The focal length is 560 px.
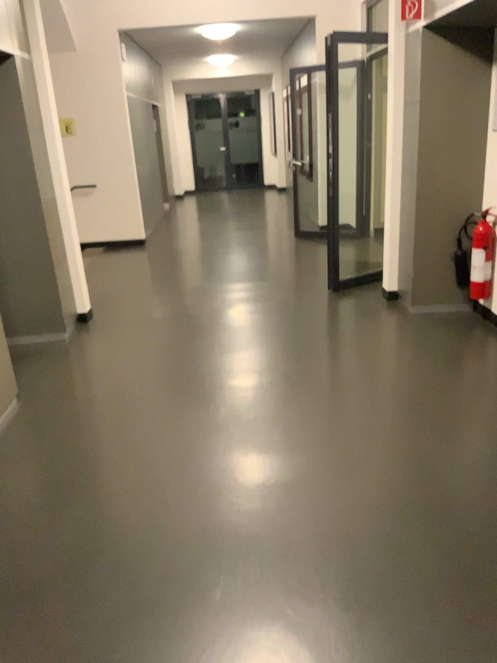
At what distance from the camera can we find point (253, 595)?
6.16 ft

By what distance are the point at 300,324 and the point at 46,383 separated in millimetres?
1906

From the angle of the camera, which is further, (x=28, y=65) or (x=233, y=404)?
(x=28, y=65)

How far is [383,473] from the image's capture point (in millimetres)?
2467

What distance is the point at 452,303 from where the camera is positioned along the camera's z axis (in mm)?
4473

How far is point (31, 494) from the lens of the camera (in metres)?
2.50

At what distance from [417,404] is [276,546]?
4.31 ft

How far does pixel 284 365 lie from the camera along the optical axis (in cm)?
363

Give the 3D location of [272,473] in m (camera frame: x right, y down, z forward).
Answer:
(0.11, 0.68, 2.52)

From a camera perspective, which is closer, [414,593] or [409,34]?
[414,593]

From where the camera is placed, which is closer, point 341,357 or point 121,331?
point 341,357

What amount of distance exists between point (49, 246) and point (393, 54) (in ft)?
9.82

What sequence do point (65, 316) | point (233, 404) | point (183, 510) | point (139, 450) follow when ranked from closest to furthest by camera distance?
point (183, 510), point (139, 450), point (233, 404), point (65, 316)

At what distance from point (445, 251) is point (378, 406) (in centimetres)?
186

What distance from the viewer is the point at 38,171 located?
4.14 meters

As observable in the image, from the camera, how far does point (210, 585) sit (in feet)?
6.35

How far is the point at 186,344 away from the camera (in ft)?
13.4

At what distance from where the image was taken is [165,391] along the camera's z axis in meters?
3.40

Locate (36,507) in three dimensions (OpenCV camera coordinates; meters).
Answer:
(-0.92, 0.80, 2.41)

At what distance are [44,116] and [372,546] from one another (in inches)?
149

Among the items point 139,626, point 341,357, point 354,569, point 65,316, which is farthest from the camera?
point 65,316

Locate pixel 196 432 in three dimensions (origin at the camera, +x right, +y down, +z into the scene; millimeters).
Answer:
(-265, 567, 2908)

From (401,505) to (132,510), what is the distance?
1.12 metres
